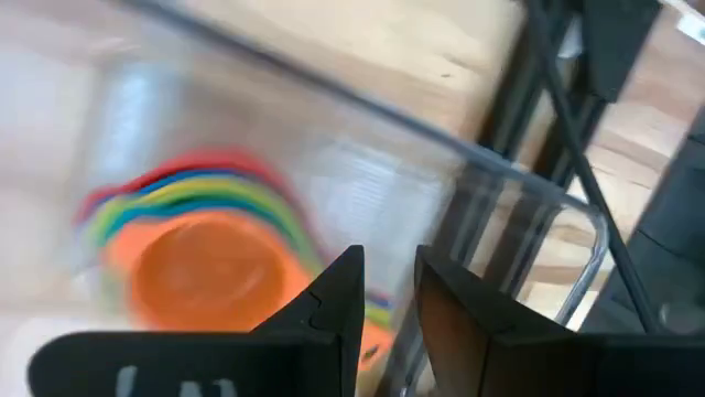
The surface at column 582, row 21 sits 8 in from the camera.
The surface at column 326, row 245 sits 9 in from the camera.
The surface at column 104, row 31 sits 6 in from the camera.
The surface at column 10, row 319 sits 7 in from the camera.
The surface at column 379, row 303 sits 10 in from the camera.
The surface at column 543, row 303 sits 12 in from the camera.
